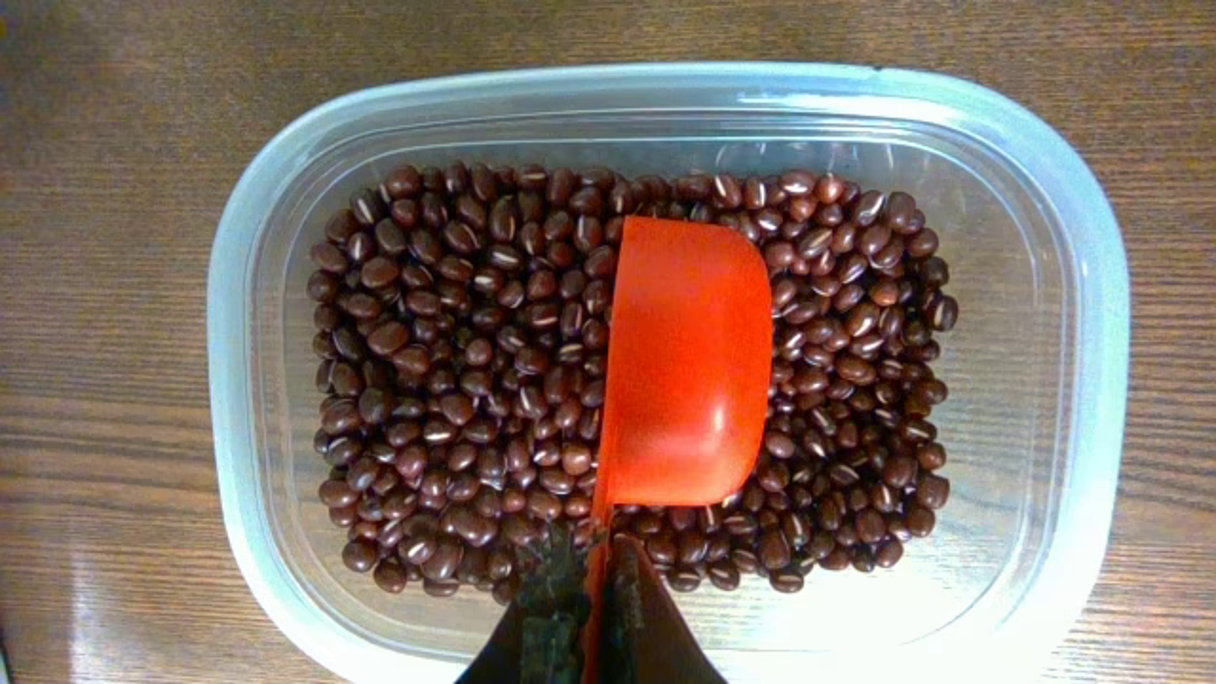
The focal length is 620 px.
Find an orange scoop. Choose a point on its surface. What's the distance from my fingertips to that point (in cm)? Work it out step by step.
Where the fingertips would meet: pixel (601, 567), depth ≈ 9.5 cm
Orange scoop: pixel (690, 342), depth ≈ 10.7 cm
Forward = object depth − fingertip depth = 10.7 − 9.5 = 1.2 cm
Right of the fingertips ≈ 1.5 cm
Down from the fingertips ≈ -3.4 cm
Distance = √(forward² + right² + down²) = √(1.2² + 1.5² + (-3.4)²) = 3.9 cm
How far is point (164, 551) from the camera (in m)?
0.204
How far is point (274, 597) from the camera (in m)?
0.117
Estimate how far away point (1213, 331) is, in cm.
16.7
